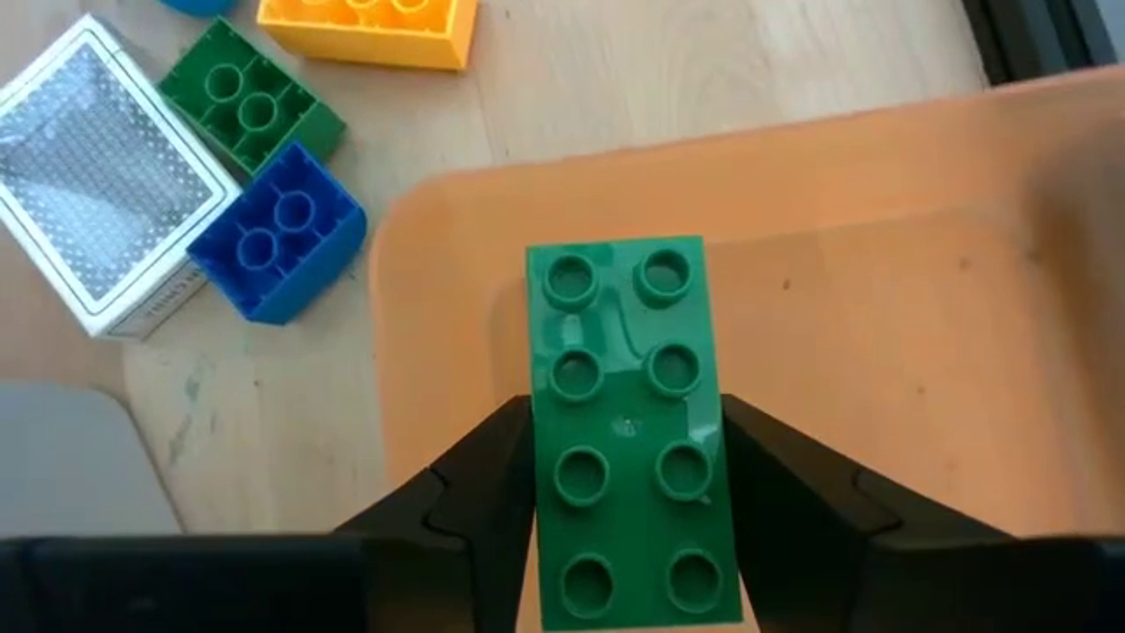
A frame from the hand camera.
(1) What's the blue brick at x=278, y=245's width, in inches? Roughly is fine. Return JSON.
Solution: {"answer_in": 2}
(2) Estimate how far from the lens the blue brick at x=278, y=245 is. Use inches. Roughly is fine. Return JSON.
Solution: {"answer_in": 7}
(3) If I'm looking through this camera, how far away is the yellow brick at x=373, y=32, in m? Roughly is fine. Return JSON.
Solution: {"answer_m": 0.17}
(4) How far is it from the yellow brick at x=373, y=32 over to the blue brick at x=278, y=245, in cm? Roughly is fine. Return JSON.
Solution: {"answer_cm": 7}
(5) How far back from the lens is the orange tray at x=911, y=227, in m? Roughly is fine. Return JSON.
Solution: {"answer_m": 0.17}
